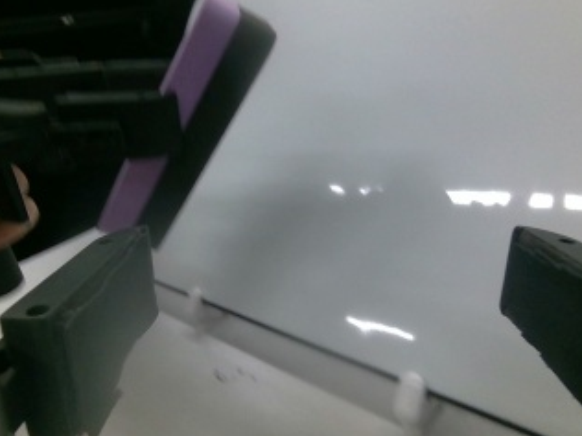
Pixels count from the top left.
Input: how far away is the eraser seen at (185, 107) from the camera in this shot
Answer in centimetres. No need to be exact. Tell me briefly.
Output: It's about 15 centimetres away.
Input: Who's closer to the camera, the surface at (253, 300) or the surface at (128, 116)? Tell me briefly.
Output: The surface at (128, 116) is nearer the lens.
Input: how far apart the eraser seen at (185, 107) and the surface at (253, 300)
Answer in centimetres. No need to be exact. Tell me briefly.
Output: About 15 centimetres.
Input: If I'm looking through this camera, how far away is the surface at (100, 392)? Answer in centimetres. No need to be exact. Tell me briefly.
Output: The camera is 7 centimetres from the surface at (100, 392).
